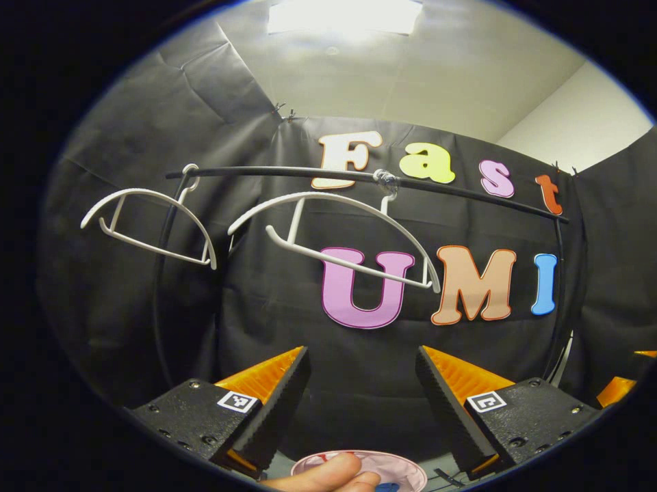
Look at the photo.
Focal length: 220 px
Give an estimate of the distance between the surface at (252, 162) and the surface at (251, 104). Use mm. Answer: 294 millimetres
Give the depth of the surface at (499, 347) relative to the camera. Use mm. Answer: 506 millimetres
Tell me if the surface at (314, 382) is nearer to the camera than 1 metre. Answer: yes
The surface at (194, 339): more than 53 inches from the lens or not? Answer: no
